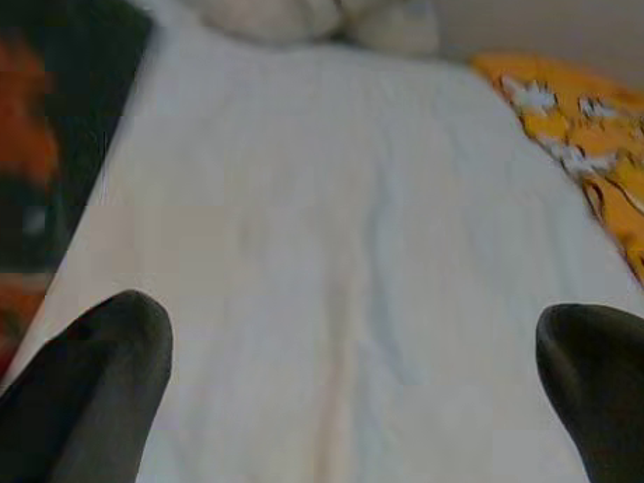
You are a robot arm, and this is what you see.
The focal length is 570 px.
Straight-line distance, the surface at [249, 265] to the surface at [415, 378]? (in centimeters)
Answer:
Around 14.9 centimeters.
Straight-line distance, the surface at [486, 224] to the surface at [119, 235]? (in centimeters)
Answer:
Around 35.2 centimeters.
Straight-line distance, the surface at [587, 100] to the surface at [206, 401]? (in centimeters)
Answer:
Around 99.5 centimeters.
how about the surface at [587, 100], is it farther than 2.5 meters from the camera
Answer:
No.
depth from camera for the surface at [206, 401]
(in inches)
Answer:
Around 12.2 inches.
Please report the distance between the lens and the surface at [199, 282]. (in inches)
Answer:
Around 15.6 inches.
